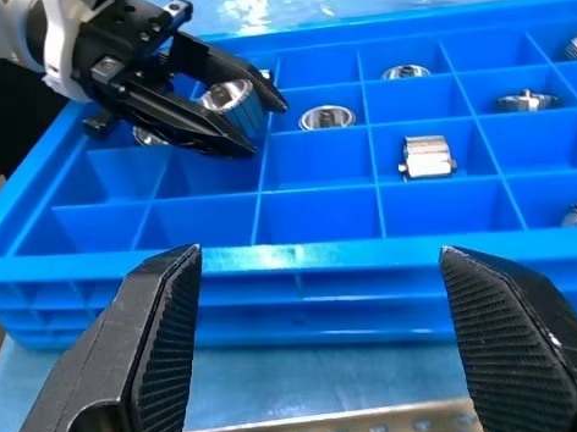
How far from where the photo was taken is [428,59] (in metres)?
0.328

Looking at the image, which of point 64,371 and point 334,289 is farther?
point 334,289

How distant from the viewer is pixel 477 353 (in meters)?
0.089

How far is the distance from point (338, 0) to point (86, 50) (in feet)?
1.227

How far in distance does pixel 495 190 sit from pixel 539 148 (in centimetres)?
6.1

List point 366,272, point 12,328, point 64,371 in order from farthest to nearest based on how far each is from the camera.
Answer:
point 12,328 > point 366,272 > point 64,371

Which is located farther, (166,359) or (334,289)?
(334,289)

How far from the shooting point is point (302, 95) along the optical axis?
0.982 ft

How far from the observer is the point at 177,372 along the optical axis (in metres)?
0.077

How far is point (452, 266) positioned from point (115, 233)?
0.186m

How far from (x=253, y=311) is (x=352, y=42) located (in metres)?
0.216

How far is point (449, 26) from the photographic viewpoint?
31.8cm

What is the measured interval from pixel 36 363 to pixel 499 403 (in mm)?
209

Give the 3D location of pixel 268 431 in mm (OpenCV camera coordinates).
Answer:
(-7, 77, 170)

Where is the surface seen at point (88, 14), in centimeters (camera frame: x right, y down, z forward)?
(-9.8, -9.9, 22.9)

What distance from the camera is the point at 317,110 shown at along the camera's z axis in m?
0.294

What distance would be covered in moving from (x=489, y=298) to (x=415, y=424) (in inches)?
3.99

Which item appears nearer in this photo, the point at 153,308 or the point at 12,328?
the point at 153,308

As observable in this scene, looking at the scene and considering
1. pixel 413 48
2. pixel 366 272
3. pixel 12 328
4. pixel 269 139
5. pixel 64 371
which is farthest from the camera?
pixel 413 48

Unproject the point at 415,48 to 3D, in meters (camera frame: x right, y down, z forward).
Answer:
(0.084, -0.112, 0.325)

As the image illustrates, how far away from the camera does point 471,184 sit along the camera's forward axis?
0.712ft

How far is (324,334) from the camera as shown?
0.193m

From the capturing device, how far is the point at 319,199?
8.81 inches
